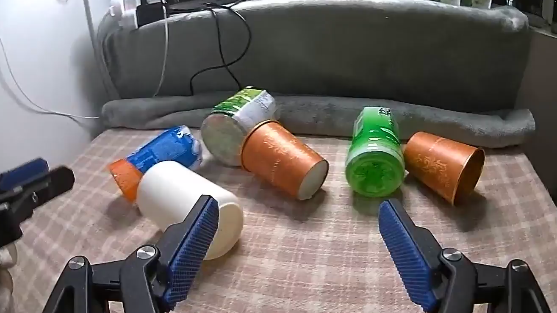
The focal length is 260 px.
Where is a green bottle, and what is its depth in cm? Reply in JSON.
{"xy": [375, 165], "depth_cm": 25.7}
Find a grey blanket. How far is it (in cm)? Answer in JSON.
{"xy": [326, 116], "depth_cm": 37.9}
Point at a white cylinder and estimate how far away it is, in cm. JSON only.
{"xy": [168, 190], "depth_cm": 21.2}
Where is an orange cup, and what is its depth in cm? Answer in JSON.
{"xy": [448, 165], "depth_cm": 23.0}
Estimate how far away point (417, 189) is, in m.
0.28
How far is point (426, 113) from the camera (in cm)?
33.3
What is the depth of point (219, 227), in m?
0.21
